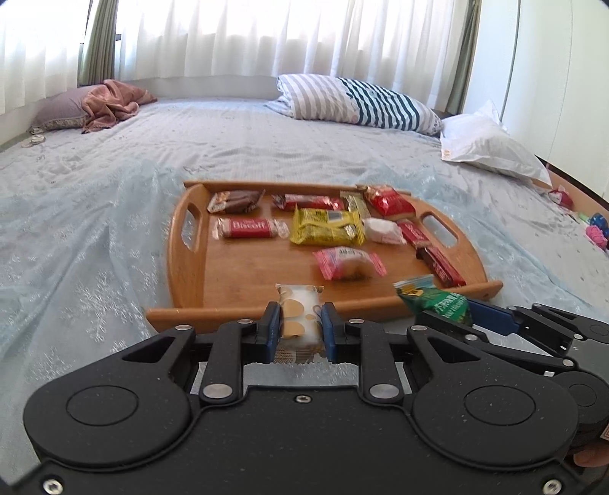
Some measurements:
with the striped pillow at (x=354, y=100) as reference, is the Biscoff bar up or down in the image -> down
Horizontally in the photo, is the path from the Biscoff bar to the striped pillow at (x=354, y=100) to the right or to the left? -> right
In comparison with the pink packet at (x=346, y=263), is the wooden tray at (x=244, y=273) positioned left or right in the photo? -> left
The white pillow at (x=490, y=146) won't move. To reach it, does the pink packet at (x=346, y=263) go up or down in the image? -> up
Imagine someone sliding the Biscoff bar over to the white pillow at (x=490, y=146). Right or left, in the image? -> right
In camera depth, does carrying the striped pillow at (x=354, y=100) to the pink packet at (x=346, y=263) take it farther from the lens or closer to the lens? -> closer
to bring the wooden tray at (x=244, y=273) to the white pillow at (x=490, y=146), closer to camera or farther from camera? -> farther
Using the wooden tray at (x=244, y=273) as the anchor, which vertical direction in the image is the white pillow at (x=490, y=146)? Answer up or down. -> up
